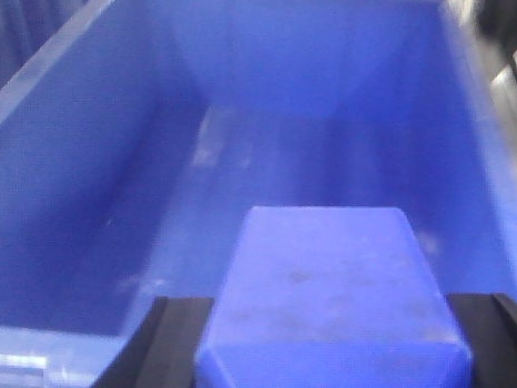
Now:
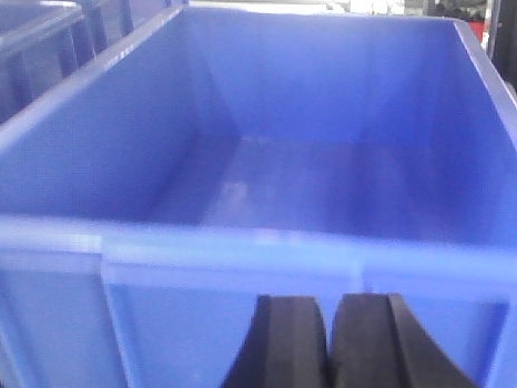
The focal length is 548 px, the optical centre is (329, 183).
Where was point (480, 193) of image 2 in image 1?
[454, 221]
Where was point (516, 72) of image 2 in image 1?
[504, 30]
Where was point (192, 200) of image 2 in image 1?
[155, 187]
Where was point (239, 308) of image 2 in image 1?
out of view
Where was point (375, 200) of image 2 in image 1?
[347, 191]
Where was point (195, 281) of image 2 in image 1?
out of view
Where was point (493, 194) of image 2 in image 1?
[466, 234]
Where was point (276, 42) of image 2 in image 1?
[247, 9]
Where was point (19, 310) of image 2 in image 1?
out of view
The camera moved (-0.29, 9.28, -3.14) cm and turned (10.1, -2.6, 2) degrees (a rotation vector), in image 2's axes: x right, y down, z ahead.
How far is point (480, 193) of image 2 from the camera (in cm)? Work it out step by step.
Same point in image 1: (454, 221)
Lens distortion: small
Corrected for the turn = (454, 221) rotated by (-10.1, 2.6, -2) degrees = (487, 316)
Shift in y = 316 - 193 = 123 px
Pixels from centre = 316 - 183 = 133 px
Depth = (focal length * move down - pixels from centre * move ahead) / shift = (548 * 9.28 - 133 * (-3.14)) / 123 = (5085.44 - (-417.62)) / 123 = 5503.06 / 123 = 44.7 cm
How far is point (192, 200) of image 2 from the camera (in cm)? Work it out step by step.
Same point in image 1: (155, 187)
Lens distortion: small
Corrected for the turn = (155, 187) rotated by (-10.1, 2.6, -2) degrees = (181, 290)
Shift in y = 290 - 200 = 90 px
Pixels from centre = 290 - 183 = 107 px
Depth = (focal length * move down - pixels from centre * move ahead) / shift = (548 * 9.28 - 107 * (-3.14)) / 90 = (5085.44 - (-335.98)) / 90 = 5421.42 / 90 = 60.2 cm
